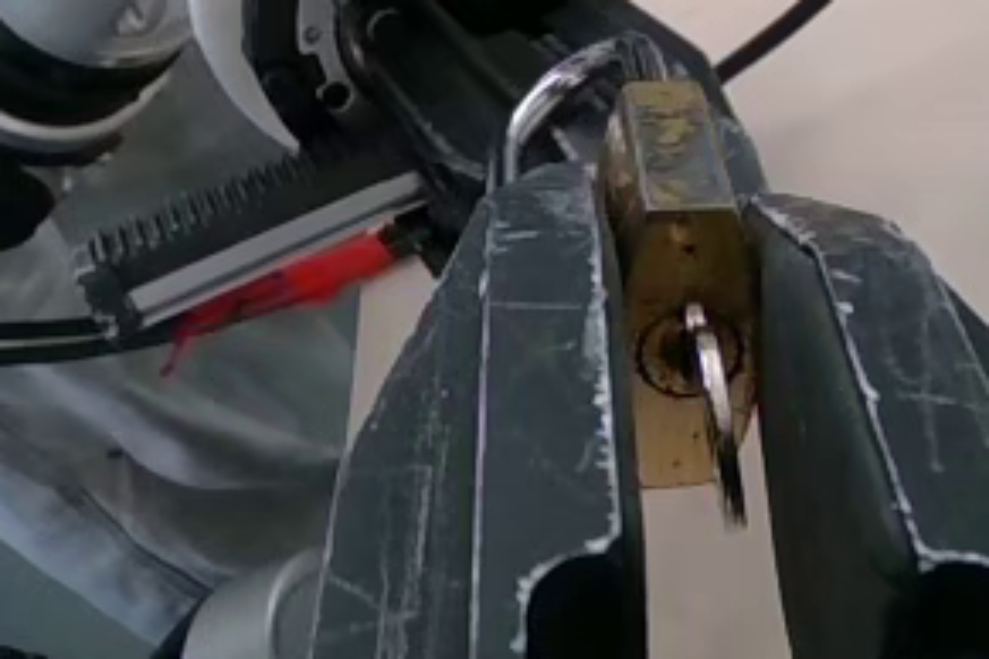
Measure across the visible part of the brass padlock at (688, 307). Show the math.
Physical size: about 3.1 cm
Opposite edges: (659, 82), (711, 480)
Apparent size = sqrt((711 - 659)^2 + (480 - 82)^2) = 401 px
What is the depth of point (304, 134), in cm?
19.3
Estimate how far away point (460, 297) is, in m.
0.077
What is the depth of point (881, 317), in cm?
7.4
